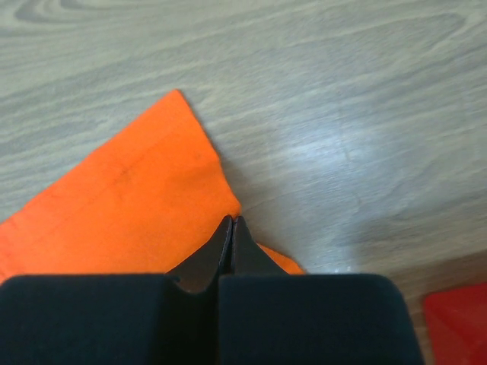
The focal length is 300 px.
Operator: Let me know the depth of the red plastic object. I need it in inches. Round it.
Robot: 6 inches
